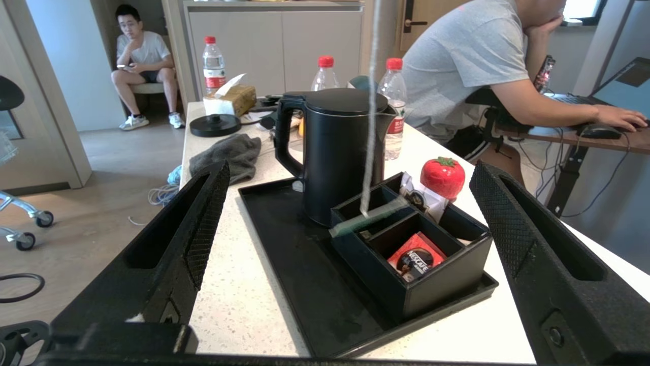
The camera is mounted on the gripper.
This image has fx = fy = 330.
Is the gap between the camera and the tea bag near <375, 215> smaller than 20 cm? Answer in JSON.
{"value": false}
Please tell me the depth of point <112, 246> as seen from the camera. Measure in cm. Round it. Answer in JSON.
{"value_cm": 180}
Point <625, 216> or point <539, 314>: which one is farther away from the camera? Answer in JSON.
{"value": "point <625, 216>"}
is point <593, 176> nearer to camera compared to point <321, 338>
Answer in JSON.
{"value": false}
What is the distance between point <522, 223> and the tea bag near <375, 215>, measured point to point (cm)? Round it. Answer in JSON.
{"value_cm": 37}
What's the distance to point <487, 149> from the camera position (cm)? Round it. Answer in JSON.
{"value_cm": 137}
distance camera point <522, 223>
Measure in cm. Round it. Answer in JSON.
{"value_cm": 9}
